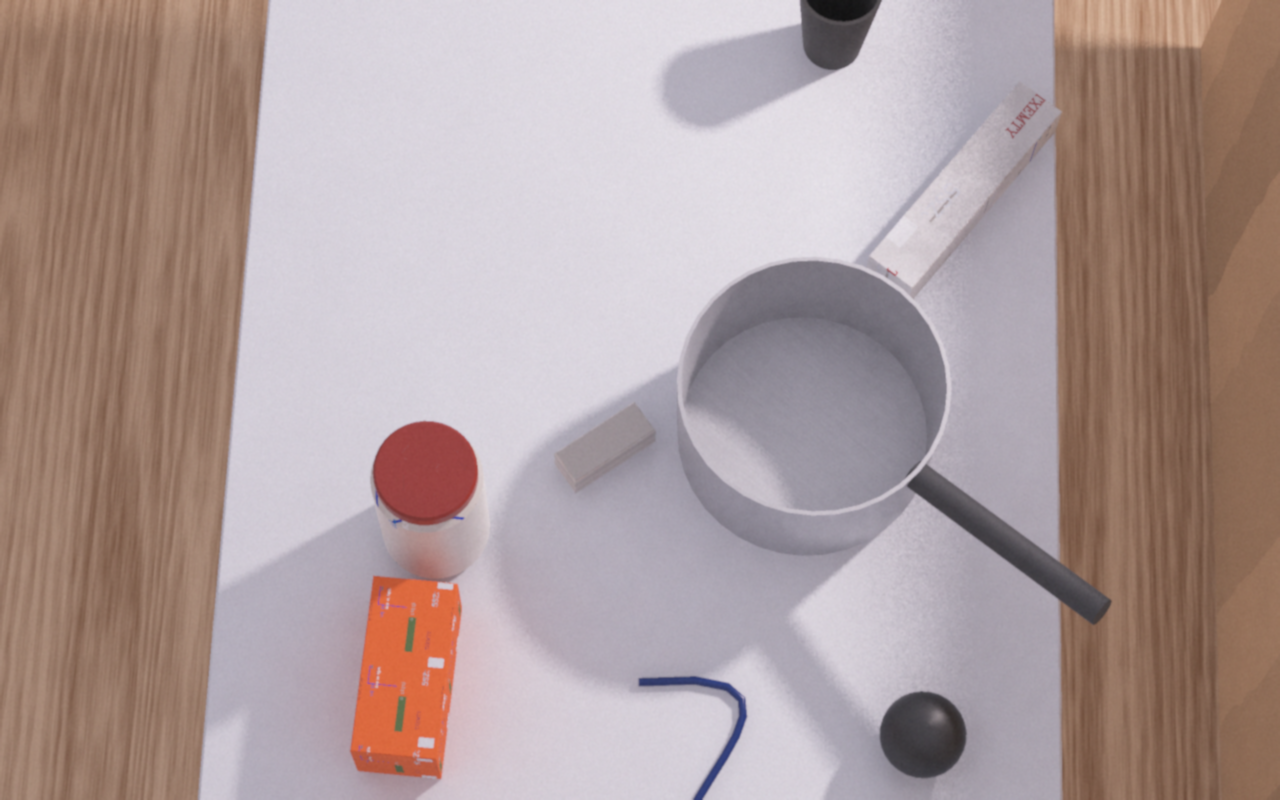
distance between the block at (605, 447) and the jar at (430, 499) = 0.19 m
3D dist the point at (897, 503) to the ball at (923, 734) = 0.17 m
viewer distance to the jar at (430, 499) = 2.05 m
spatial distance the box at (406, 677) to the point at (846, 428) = 0.39 m
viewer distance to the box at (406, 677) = 2.08 m
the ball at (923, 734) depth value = 2.08 m
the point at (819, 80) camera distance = 2.32 m
